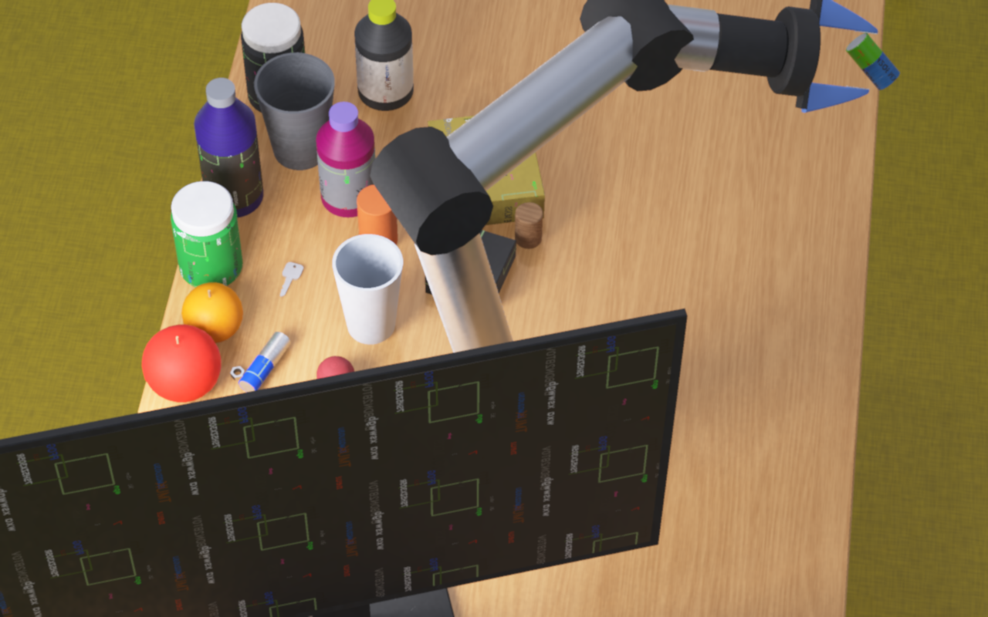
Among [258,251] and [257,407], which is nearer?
[257,407]

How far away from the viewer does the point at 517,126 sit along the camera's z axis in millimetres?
2082

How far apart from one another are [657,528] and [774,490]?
0.713 feet

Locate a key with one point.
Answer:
[290,275]

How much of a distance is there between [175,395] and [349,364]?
17.9cm

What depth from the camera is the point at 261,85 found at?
102.32 inches

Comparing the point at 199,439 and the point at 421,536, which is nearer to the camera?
the point at 199,439

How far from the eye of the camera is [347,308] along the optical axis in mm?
2474

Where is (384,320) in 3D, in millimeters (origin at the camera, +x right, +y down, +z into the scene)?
(-114, 12, 2486)

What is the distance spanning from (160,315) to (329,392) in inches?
62.49

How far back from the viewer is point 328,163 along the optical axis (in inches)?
100.42

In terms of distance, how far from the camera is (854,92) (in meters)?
2.271

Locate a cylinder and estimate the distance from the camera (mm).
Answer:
(529, 225), 2560 mm

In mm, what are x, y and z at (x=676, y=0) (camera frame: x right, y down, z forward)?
(213, -360, 2807)

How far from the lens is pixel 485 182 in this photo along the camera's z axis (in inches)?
81.12

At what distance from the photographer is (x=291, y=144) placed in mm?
2611

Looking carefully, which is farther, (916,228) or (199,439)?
(916,228)

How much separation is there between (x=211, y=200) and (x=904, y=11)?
1.686m

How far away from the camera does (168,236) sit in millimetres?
3566
